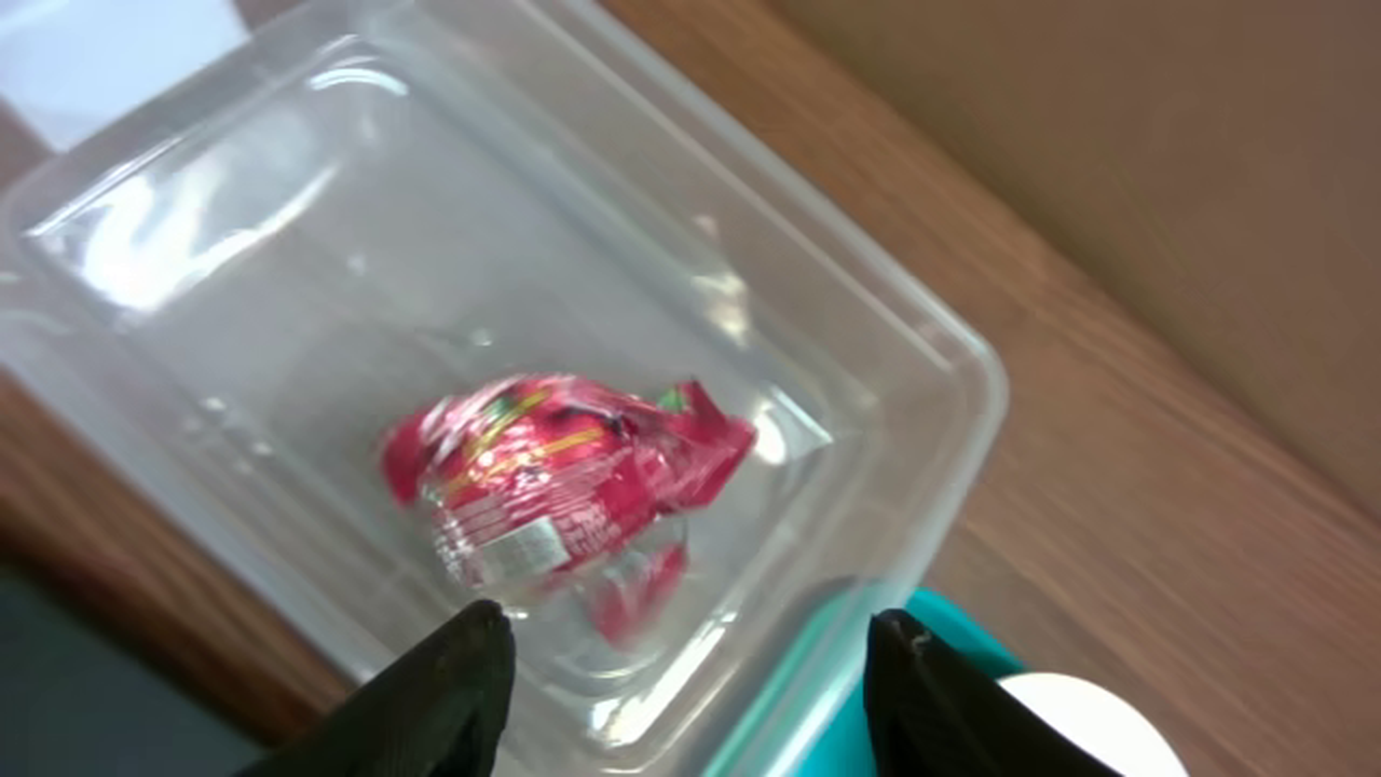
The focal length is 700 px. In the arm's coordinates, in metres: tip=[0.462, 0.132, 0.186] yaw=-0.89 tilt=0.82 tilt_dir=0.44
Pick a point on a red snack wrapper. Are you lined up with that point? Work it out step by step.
Red snack wrapper: at (566, 469)
Where the gripper would land if lowered straight down: (569, 633)
Gap right in the picture ≈ -0.008 m
Gap up in the picture ≈ 0.055 m
Picture right, in the arm's axes = (cos(yaw), sin(yaw)) = (cos(-0.89), sin(-0.89)) = (0.629, -0.777)
Picture up, in the arm's axes = (-sin(yaw), cos(yaw)) = (0.777, 0.629)
Move = gap right × picture right + gap up × picture up = -0.008 × (0.629, -0.777) + 0.055 × (0.777, 0.629) = (0.038, 0.041) m
New position = tip + move = (0.462, 0.132) + (0.038, 0.041) = (0.500, 0.173) m
Distance to move = √(0.038² + 0.041²) = 0.056 m
Lined up (within 0.02 m)? 0.056 ≥ 0.02, so no
